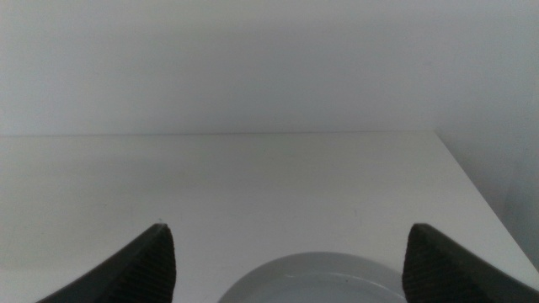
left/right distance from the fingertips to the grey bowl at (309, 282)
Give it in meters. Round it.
0.03 to the right
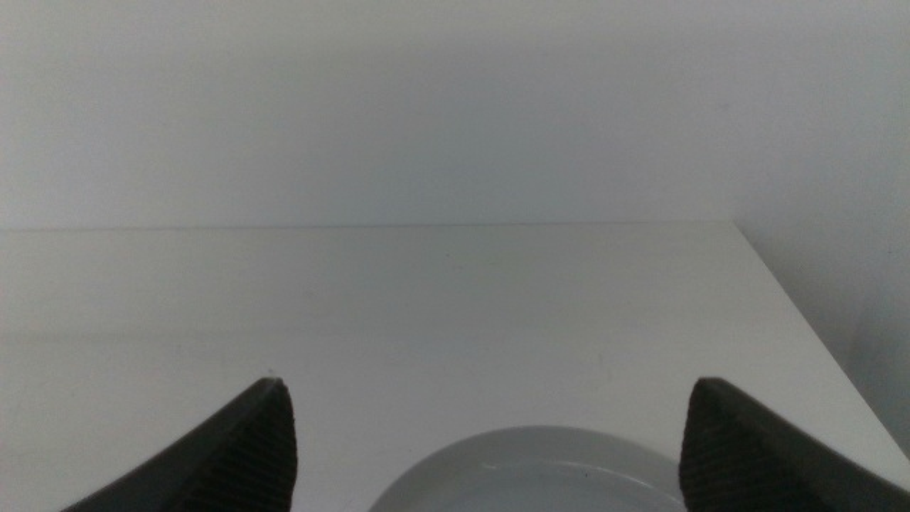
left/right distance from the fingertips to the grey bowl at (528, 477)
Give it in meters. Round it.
0.03 to the right
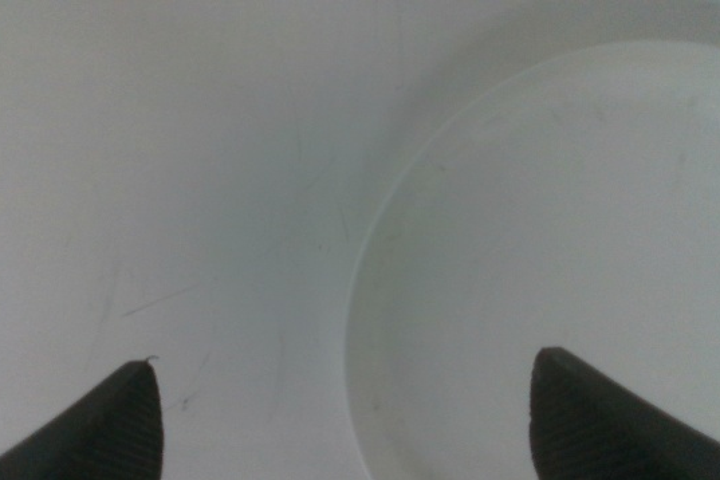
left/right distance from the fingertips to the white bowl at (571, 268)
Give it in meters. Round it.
0.07 to the right
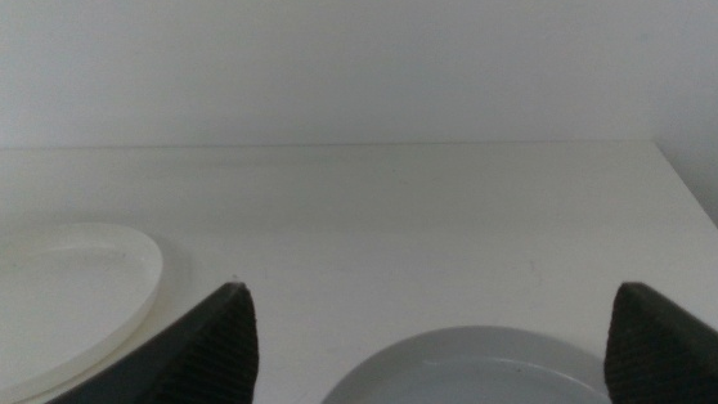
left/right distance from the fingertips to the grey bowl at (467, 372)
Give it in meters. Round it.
0.03 to the right
